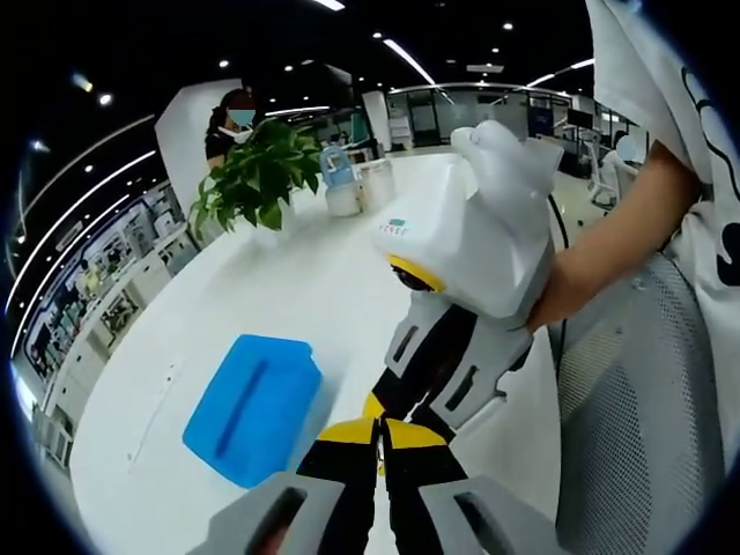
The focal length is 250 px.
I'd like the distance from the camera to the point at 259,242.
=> The camera is 66.8 cm from the point at 259,242.
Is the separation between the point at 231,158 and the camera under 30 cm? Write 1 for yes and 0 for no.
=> 0
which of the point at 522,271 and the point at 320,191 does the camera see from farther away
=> The point at 320,191 is more distant.
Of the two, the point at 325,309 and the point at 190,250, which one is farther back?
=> Probably the point at 190,250.
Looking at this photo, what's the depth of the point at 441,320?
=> Estimated at 14.0 cm.
